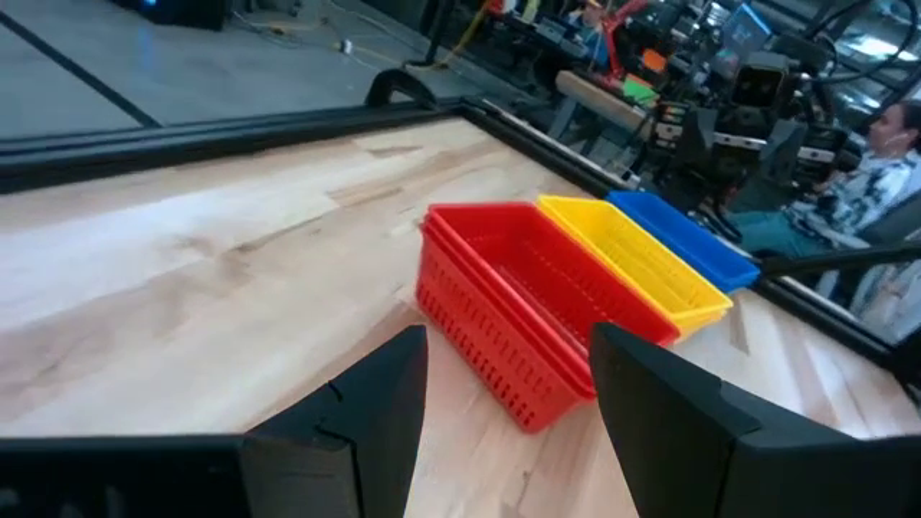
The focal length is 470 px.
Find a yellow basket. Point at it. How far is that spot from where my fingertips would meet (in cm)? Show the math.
Where the fingertips would meet: pixel (508, 345), depth ~ 11.0 cm
Yellow basket: pixel (631, 252), depth ~ 42.7 cm
Ahead = object depth - fingertip depth = 42.7 - 11.0 = 31.7 cm
Right of the fingertips ~ 14.2 cm
Down from the fingertips ~ -2.9 cm
Straight-line distance = sqrt(ahead**2 + right**2 + down**2) = sqrt(31.7**2 + 14.2**2 + (-2.9)**2) = 34.9 cm
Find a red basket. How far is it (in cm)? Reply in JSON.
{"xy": [487, 294], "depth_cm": 26.8}
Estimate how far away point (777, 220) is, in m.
2.127
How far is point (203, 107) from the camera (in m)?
2.113
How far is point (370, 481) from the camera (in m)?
0.065
